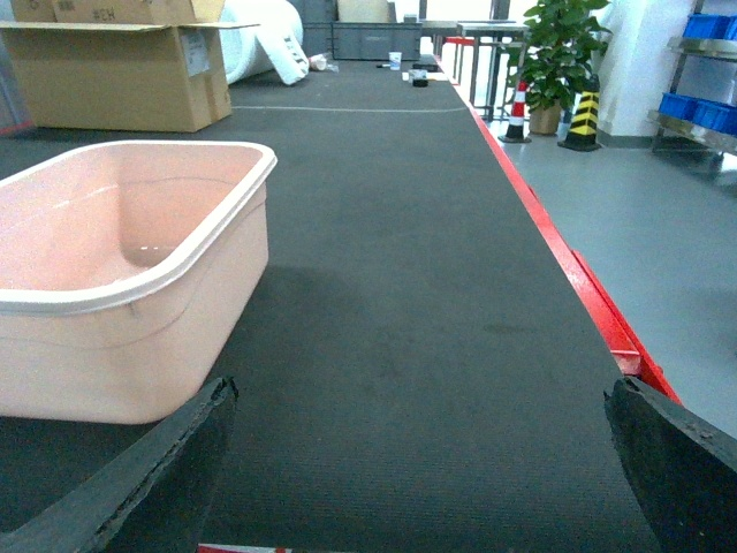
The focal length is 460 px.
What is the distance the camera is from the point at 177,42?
1089 mm

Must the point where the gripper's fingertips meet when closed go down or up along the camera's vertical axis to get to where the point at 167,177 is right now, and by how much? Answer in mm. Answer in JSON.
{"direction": "up", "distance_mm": 150}

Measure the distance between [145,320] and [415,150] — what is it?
883mm

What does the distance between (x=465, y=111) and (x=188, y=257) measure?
4.466 ft

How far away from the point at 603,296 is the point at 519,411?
0.756 feet

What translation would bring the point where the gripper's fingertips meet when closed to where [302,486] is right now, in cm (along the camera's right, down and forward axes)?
(-6.1, 12.0, 22.5)

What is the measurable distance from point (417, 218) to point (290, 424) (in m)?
0.445

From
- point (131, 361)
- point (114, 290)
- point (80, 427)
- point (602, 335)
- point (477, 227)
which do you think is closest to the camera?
point (114, 290)

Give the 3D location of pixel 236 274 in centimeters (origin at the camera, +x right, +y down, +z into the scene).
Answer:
(-13.4, -1.0, 44.3)

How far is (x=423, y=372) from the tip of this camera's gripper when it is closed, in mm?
326

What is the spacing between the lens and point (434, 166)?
97.1 centimetres

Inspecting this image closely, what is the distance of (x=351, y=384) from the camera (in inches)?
16.07

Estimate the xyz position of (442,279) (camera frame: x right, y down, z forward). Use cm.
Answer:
(8.2, -0.8, 56.6)

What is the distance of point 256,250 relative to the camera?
0.500 meters

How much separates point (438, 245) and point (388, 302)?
16.6cm

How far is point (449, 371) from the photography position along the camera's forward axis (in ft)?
1.385

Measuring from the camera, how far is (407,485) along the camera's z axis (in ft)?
1.072

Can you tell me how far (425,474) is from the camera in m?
0.333

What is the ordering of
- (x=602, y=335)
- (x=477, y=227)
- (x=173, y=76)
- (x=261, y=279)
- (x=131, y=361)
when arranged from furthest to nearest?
(x=173, y=76), (x=477, y=227), (x=261, y=279), (x=602, y=335), (x=131, y=361)

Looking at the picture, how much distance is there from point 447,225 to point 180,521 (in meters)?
0.660

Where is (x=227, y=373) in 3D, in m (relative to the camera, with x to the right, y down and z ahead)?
(-0.134, 0.080, 0.416)

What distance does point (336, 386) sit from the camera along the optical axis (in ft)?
1.329

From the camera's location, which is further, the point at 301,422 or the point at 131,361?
the point at 301,422

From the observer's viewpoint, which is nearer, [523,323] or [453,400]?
[453,400]

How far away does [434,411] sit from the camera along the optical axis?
381mm

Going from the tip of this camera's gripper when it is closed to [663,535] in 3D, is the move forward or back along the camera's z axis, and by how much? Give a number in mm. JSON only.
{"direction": "back", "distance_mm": 20}

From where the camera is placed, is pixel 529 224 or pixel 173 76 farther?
pixel 173 76
